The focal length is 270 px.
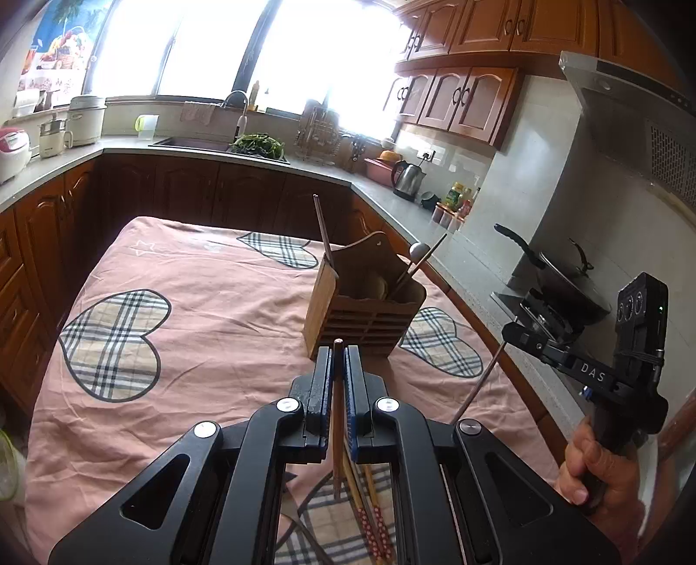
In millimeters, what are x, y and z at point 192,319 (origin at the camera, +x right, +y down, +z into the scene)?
(-211, 50, 359)

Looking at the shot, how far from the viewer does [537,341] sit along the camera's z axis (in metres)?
0.171

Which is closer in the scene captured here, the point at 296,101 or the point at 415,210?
the point at 415,210

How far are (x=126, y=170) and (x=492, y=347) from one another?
5.554 ft

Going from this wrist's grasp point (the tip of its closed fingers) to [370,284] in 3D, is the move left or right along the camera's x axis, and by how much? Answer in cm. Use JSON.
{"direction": "right", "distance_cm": 5.0}

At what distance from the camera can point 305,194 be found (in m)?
1.388

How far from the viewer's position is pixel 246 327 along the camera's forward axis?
1.273 ft

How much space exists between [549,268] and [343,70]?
1.988 m

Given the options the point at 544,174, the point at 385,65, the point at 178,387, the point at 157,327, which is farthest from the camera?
the point at 385,65

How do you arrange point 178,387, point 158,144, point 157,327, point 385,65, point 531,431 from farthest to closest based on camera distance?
point 385,65 > point 158,144 > point 531,431 > point 157,327 > point 178,387

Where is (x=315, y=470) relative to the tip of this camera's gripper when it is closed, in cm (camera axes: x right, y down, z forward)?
(-2.1, 16.7, 11.2)

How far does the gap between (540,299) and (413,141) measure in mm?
1620

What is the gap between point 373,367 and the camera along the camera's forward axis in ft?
1.335

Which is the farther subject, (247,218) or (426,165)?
(426,165)

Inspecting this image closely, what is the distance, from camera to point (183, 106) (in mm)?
1282

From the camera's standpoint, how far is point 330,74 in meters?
1.595

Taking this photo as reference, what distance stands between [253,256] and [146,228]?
0.273 metres

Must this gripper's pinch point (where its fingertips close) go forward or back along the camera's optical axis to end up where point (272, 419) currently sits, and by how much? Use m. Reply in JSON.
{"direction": "back", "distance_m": 0.064}

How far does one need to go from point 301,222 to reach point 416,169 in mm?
772

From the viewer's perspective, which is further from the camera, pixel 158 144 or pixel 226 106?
pixel 226 106

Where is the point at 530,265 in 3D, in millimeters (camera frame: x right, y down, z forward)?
(718, -74, 798)

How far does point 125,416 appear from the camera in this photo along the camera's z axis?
0.199 meters

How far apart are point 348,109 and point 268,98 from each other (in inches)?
25.15

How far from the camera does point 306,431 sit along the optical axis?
2.67 inches

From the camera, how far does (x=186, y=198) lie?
120.4 cm

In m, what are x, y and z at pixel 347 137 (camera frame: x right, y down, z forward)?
(0.087, -1.000, 1.625)

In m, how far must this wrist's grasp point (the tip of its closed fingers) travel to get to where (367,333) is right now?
0.263
